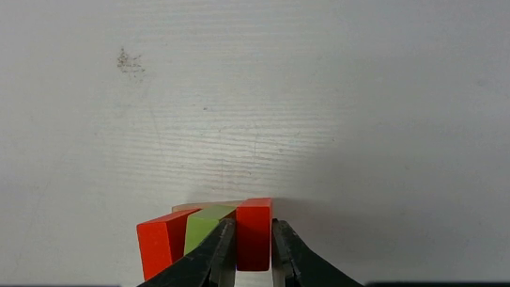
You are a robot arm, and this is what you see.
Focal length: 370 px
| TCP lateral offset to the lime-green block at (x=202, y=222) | left by 1.9 centimetres |
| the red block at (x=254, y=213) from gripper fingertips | 1.2 centimetres |
